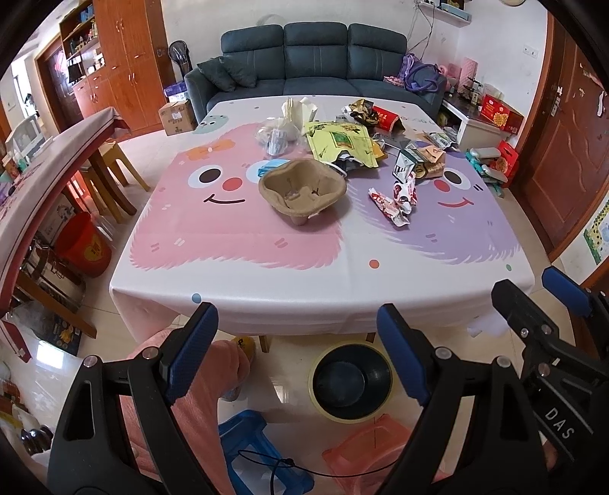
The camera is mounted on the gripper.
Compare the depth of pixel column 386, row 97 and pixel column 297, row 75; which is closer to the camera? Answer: pixel column 386, row 97
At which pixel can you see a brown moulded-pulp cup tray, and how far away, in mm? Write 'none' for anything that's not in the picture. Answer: column 303, row 188, 354mm
